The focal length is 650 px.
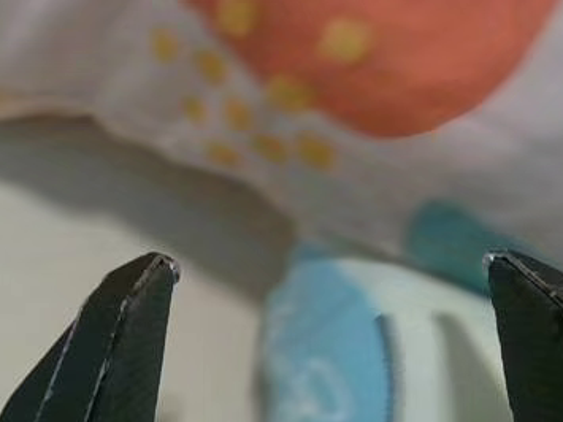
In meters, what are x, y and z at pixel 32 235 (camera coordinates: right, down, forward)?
(-0.098, 0.010, 0.255)

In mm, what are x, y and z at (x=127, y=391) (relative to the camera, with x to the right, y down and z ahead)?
(-20, 23, 83)

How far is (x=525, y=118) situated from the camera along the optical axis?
0.380 ft

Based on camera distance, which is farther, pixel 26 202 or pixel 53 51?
pixel 26 202

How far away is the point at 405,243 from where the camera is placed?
151 millimetres

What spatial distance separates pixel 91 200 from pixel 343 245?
0.131 metres

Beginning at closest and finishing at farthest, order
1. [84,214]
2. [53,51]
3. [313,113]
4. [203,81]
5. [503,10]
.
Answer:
[503,10], [313,113], [203,81], [53,51], [84,214]

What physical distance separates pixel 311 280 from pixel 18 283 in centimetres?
12.6

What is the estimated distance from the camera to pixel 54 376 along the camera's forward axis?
76mm

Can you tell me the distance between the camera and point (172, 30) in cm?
16.0

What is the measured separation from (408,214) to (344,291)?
0.092ft

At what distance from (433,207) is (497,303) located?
29mm

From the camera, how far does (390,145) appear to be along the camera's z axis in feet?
0.433

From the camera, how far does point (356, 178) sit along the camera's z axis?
0.145m

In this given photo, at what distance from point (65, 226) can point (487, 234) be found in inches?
6.97

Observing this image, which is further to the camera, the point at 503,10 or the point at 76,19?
the point at 76,19

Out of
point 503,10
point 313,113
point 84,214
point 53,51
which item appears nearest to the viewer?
point 503,10

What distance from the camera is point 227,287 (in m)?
0.230

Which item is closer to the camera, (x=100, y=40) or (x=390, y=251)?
(x=390, y=251)

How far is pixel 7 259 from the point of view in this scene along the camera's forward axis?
25.0 cm

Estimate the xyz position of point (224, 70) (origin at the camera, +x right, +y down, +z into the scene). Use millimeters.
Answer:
(-14, -33, 154)

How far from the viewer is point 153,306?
99 millimetres
